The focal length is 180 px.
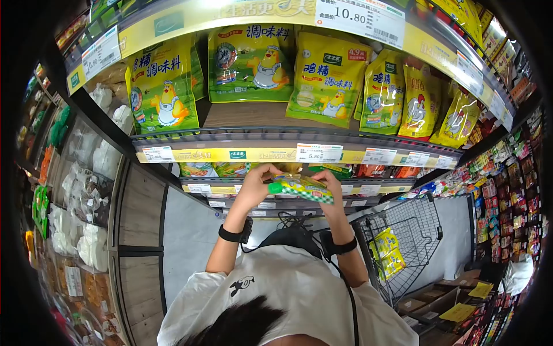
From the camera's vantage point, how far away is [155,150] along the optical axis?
0.969 ft

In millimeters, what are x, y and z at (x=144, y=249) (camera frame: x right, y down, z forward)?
(-1071, 567, 964)

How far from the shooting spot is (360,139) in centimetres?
31.4

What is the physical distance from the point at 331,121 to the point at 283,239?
0.409 meters

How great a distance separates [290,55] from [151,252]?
5.221 feet

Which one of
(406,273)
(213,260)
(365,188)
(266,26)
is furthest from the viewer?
(406,273)

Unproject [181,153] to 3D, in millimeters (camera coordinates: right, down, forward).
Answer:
(-201, -44, 305)

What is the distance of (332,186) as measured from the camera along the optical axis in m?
0.404

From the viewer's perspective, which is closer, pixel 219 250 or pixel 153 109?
pixel 153 109

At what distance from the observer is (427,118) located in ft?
0.918

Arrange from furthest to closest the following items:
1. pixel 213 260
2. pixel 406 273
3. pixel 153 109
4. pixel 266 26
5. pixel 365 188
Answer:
pixel 406 273 → pixel 365 188 → pixel 213 260 → pixel 153 109 → pixel 266 26

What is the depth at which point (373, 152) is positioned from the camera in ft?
1.054

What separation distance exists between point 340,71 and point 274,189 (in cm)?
24.8

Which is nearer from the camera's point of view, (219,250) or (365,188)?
(219,250)

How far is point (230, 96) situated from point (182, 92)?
0.325 ft

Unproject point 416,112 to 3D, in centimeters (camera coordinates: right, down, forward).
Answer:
(27.1, -13.0, 26.9)

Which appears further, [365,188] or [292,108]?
[365,188]

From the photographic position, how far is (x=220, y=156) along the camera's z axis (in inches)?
12.37

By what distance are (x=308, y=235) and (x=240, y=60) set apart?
551 millimetres

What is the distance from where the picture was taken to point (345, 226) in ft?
1.216

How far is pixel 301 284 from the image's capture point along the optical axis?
271 mm

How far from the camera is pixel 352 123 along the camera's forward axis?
12.79 inches

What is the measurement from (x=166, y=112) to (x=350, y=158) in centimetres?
36.4
